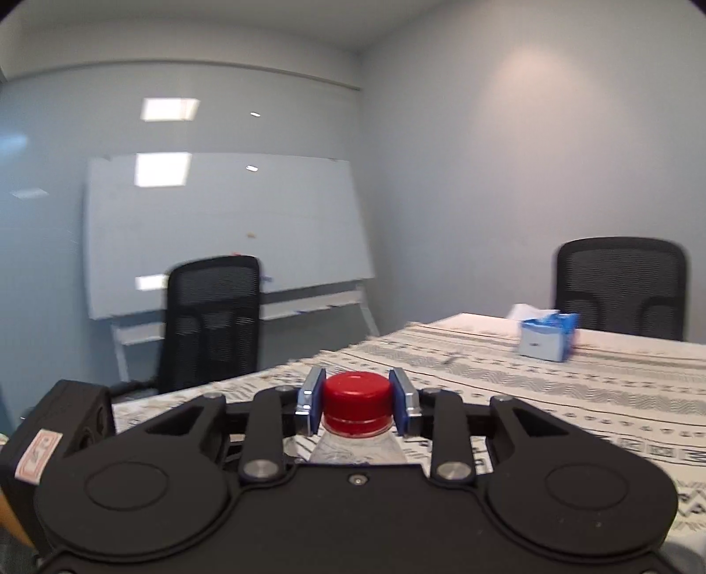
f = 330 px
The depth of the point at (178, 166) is 1510 millimetres.
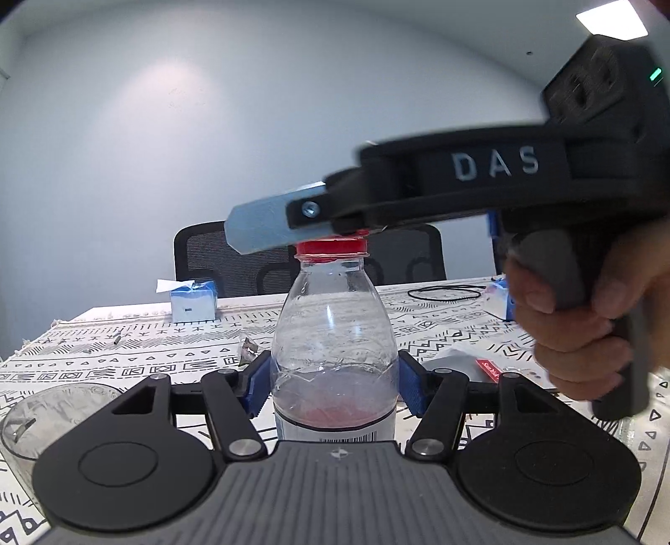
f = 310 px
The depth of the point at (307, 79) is 1577 millimetres.
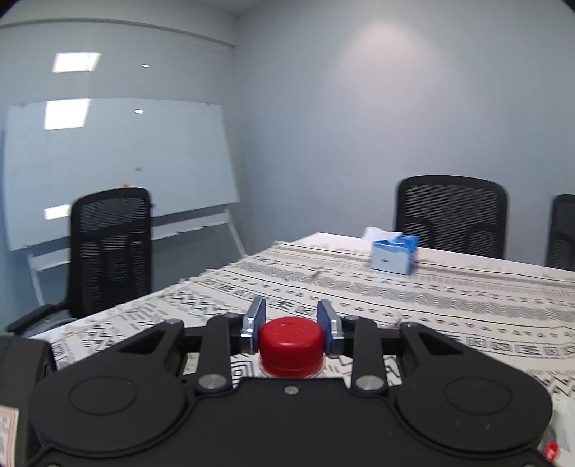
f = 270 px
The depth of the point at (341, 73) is 1535 millimetres.
